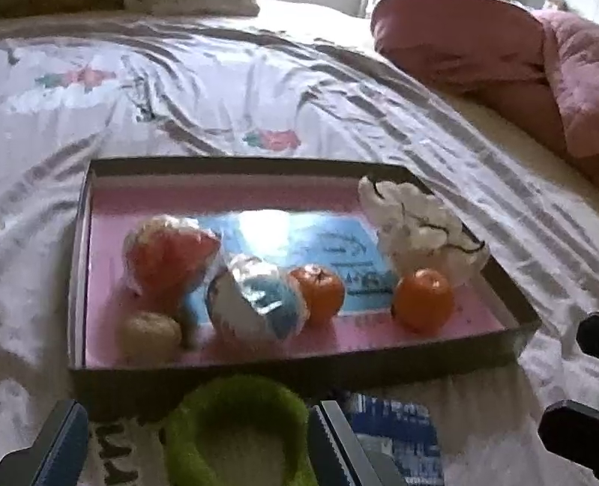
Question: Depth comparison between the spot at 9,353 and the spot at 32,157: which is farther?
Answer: the spot at 32,157

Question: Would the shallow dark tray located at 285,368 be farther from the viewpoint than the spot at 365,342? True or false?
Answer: false

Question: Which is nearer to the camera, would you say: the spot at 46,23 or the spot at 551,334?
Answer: the spot at 551,334

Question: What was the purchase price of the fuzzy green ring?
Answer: The photo cannot show its price.

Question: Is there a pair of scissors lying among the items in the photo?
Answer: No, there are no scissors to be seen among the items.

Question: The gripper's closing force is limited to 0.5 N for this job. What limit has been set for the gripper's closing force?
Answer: 0.5 N

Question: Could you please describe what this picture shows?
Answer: A shallow dark-rimmed tray with a pink and blue interior rests on a pale patterned sheet, holding two orange fruits, a brown roundish item and several wrapped items, with a fuzzy green ring and a blue and white item in front of it.

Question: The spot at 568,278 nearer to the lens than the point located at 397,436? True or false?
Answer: false

